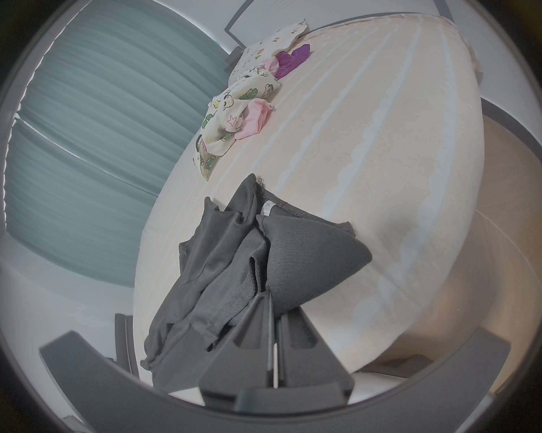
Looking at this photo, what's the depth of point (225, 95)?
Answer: 25.4 centimeters.
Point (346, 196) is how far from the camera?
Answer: 12.1 centimeters.
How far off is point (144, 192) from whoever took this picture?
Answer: 130.1 centimeters.
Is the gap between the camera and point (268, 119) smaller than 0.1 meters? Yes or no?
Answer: No.
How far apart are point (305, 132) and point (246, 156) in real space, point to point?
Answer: 12.6 centimeters.
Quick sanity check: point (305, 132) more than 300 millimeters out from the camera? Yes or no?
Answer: No.
